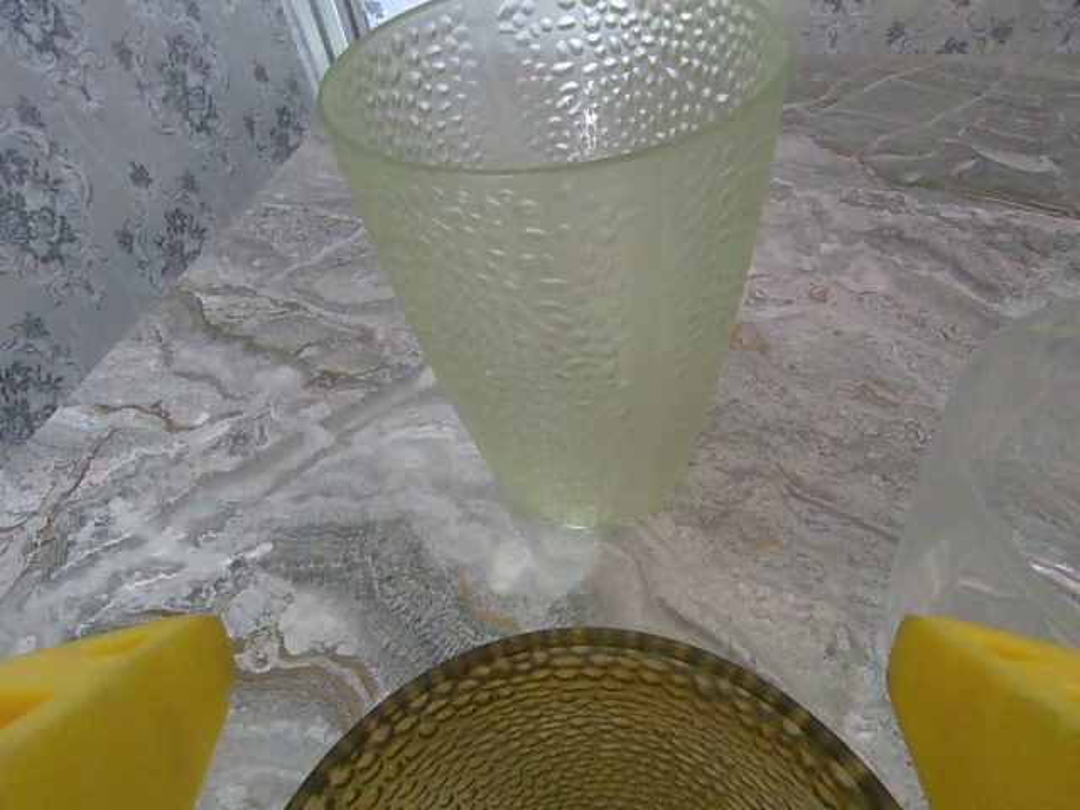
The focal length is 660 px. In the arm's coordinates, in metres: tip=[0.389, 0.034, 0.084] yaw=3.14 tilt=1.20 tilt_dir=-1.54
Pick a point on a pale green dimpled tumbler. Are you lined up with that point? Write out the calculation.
Pale green dimpled tumbler: pixel (557, 237)
Spot straight below the gripper: (586, 779)
Offset right in the picture ≈ 0.004 m
Offset up in the picture ≈ 0.043 m
Picture right, in the arm's axes = (cos(yaw), sin(yaw)) = (cos(3.14), sin(3.14)) = (-1.000, 0.002)
Picture up, in the arm's axes = (-sin(yaw), cos(yaw)) = (-0.002, -1.000)
Move = offset right · picture right + offset up · picture up = 0.004 · (-1.000, 0.002) + 0.043 · (-0.002, -1.000) = (-0.004, -0.043) m
New position = tip + move = (0.389, 0.034) + (-0.004, -0.043) = (0.385, -0.009) m
Length of the move = √((-0.004)² + (-0.043)²) = 0.043 m
Lined up (within 0.02 m)? 0.043 ≥ 0.02, so no
